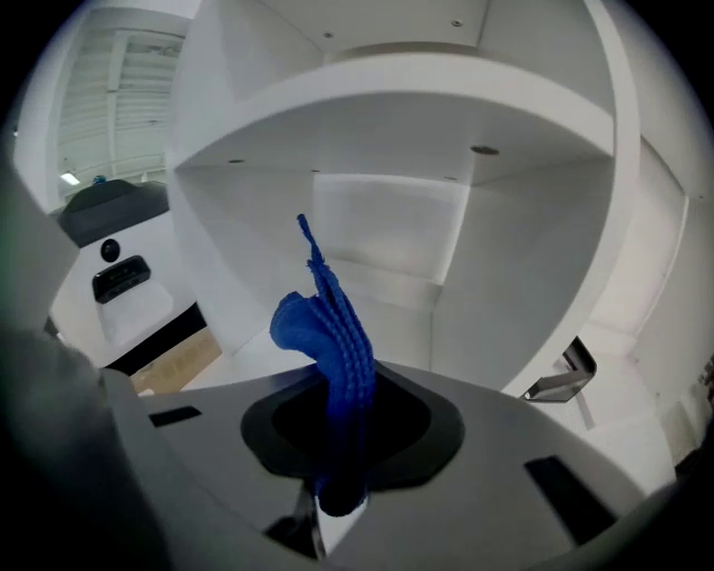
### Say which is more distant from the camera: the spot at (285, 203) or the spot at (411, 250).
The spot at (411, 250).

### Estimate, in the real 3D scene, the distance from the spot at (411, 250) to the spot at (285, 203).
Approx. 225 mm.

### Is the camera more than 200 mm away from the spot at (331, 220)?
Yes.

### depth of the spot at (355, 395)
Approx. 82 mm.

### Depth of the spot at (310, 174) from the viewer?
Approx. 259 mm.

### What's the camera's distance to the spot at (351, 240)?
Approx. 331 mm.

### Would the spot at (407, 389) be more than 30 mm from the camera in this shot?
Yes.

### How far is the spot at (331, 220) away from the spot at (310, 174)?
Approx. 98 mm.

